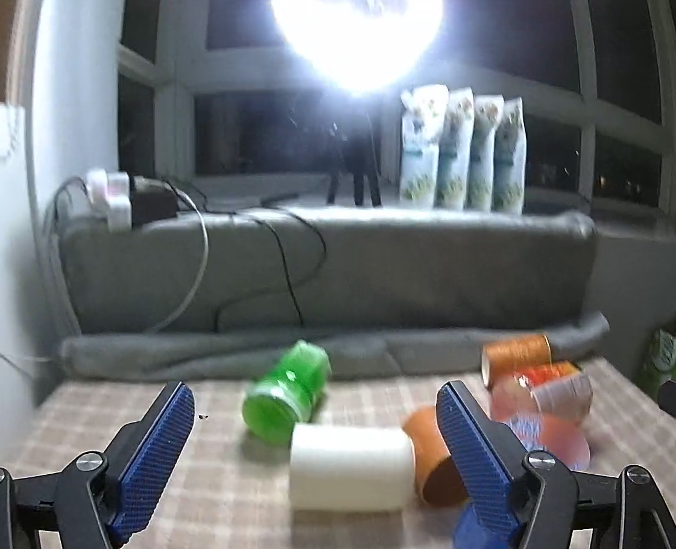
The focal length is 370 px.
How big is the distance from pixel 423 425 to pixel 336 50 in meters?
0.50

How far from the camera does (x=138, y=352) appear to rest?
42.6cm

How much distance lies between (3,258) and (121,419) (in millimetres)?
271

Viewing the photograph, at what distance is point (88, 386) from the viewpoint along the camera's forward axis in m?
0.40

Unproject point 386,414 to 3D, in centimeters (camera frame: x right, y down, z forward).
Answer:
(5.6, 15.9, 40.1)

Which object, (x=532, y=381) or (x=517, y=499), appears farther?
(x=532, y=381)

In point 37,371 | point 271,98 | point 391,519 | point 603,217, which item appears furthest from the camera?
point 603,217

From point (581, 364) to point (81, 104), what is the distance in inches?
37.30

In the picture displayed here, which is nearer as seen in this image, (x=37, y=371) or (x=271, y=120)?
(x=37, y=371)

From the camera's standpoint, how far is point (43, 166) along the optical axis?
411mm

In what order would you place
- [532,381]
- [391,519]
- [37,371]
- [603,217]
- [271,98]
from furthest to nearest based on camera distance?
[603,217] > [271,98] > [37,371] > [532,381] > [391,519]

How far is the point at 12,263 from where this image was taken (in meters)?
0.36

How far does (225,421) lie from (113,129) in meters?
0.65

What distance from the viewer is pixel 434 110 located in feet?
1.96

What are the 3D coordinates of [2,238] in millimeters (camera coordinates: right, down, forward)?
(-437, -52, 336)

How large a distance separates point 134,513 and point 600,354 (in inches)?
25.85

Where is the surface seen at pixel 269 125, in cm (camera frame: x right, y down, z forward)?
(-22.5, -50.3, 116.2)

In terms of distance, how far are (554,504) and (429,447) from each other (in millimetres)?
244

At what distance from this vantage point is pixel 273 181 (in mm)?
1208

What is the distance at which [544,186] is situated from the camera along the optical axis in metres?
1.33

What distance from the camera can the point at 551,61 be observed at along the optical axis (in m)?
1.16

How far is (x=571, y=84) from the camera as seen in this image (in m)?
1.19
